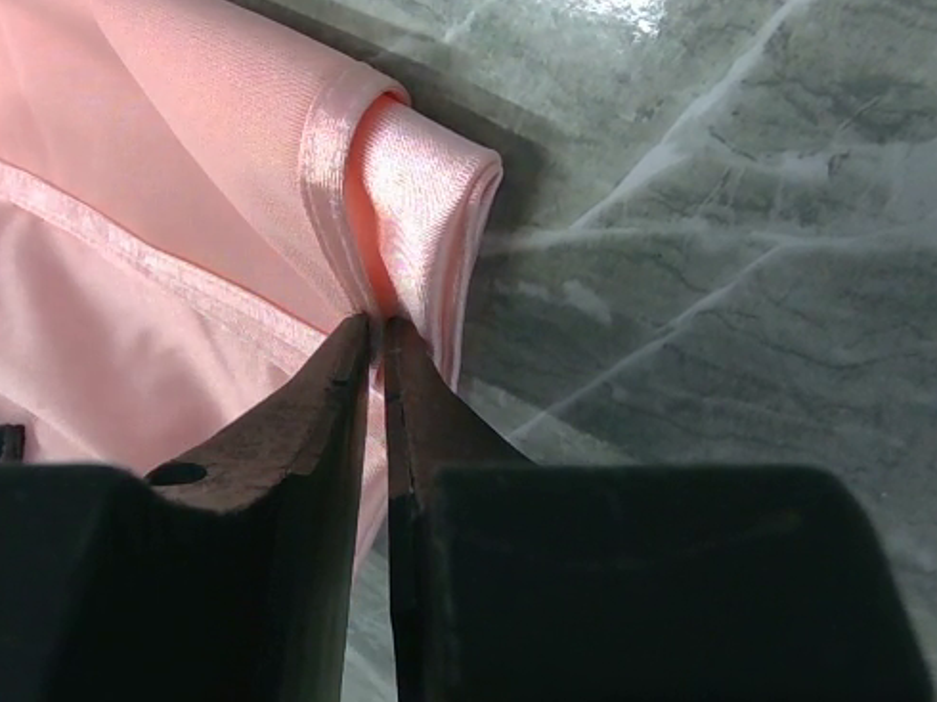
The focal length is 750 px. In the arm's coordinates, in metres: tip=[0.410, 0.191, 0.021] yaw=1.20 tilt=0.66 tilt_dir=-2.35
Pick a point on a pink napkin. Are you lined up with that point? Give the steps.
Pink napkin: pixel (92, 192)
Spot straight below the gripper: (376, 337)
Offset right in the image ≈ -0.092 m
Offset up in the image ≈ 0.001 m
Image right, in the arm's axes = (cos(yaw), sin(yaw)) = (cos(1.20), sin(1.20)) = (0.362, 0.932)
Image up, in the arm's axes = (-sin(yaw), cos(yaw)) = (-0.932, 0.362)
Move = offset right × image right + offset up × image up = -0.092 × (0.362, 0.932) + 0.001 × (-0.932, 0.362) = (-0.034, -0.085) m
Target = tip + move = (0.410, 0.191) + (-0.034, -0.085) = (0.376, 0.106) m
Distance to move = √((-0.034)² + (-0.085)²) = 0.092 m
Lined up (within 0.02 m)? 0.092 ≥ 0.02, so no
